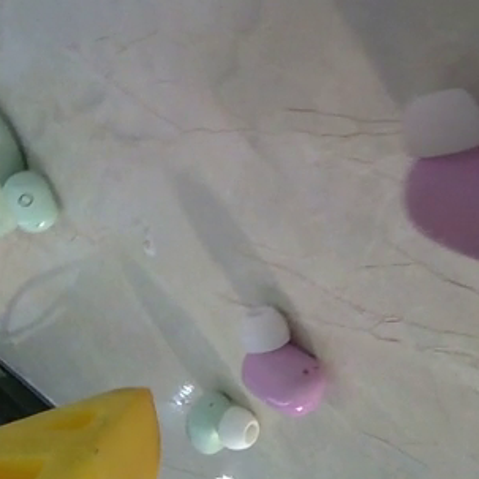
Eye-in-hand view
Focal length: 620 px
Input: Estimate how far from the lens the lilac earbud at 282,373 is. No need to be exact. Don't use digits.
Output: fifteen centimetres
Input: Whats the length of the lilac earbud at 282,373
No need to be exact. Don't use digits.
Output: three centimetres
